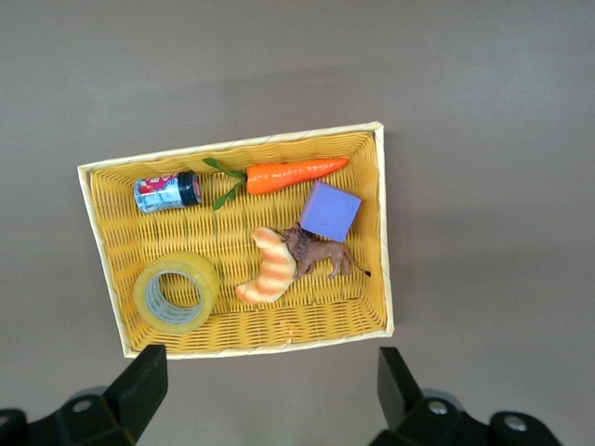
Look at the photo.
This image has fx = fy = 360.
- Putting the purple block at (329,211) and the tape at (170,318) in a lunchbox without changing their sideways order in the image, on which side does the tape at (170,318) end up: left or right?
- Left.
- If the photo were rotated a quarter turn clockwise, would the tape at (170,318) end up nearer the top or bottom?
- Top.
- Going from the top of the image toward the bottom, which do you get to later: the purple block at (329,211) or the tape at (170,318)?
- The tape.
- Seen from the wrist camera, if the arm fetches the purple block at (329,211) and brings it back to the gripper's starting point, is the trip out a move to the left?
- No.
